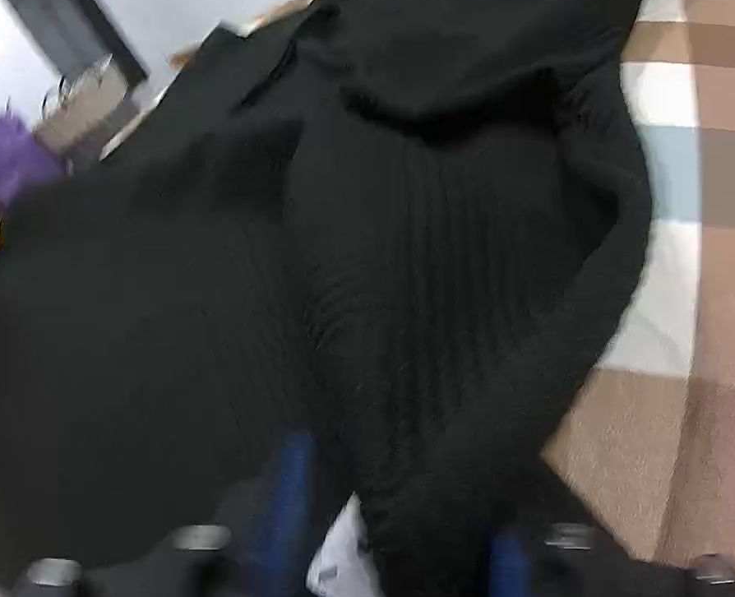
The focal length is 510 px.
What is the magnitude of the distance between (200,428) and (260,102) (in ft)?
0.96

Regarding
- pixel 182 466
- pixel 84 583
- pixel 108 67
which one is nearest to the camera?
pixel 84 583

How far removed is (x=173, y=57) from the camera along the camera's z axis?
120.02 inches

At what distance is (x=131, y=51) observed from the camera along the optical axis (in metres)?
2.98

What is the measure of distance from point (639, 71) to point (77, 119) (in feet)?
5.84

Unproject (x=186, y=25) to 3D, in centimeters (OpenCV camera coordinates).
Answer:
(-116.4, -175.7, 273.3)

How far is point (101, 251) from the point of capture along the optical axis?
33.6cm

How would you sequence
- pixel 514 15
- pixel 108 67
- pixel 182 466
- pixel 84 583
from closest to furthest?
pixel 84 583, pixel 182 466, pixel 514 15, pixel 108 67

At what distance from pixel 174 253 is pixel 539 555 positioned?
0.888 ft

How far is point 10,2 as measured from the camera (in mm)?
2122

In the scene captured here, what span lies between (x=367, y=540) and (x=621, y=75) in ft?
0.85

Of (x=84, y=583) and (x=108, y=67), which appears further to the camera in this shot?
(x=108, y=67)

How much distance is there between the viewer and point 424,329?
0.17 metres

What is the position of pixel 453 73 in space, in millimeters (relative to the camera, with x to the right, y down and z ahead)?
(51, -136, 280)

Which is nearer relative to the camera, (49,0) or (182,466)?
(182,466)

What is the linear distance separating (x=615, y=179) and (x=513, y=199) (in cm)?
4.4

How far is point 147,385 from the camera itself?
231mm

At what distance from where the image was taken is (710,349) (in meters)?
0.14

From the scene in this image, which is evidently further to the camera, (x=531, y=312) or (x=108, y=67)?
(x=108, y=67)

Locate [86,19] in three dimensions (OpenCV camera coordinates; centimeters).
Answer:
(-189.4, -189.6, 261.9)

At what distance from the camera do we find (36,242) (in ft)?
1.27

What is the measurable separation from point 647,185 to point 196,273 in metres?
0.23

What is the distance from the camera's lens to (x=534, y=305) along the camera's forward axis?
0.551 ft
